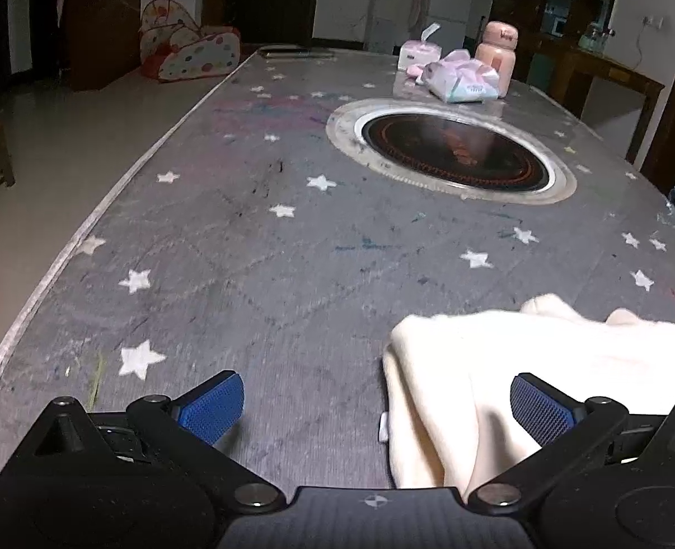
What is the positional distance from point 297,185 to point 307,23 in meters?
4.612

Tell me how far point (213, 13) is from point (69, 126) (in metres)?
2.115

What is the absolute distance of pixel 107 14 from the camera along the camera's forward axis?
2.650 m

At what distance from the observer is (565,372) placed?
0.187m

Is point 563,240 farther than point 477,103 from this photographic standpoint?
No

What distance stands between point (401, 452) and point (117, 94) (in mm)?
3437

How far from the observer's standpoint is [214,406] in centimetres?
11.8

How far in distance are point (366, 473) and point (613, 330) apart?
168mm

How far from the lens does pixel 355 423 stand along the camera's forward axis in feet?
0.609

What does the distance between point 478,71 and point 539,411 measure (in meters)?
0.677

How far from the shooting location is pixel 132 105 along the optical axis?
8.153ft

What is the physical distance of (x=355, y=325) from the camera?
0.234m

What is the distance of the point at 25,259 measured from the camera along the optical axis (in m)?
1.221

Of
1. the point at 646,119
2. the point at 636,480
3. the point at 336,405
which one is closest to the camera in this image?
the point at 636,480

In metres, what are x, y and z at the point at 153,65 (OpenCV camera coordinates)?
(-1.607, -1.749, 2.968)

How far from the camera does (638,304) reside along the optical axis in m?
0.272

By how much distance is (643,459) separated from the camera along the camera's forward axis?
0.057 metres

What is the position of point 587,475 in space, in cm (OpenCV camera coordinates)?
(4.3, 3.6, 5.7)

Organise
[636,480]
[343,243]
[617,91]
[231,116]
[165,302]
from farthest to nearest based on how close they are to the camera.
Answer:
[617,91], [231,116], [343,243], [165,302], [636,480]

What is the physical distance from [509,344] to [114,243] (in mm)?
268

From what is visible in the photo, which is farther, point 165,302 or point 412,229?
point 412,229

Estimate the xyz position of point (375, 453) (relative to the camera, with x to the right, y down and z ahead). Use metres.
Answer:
(0.016, 0.080, 0.174)

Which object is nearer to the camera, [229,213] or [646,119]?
[229,213]
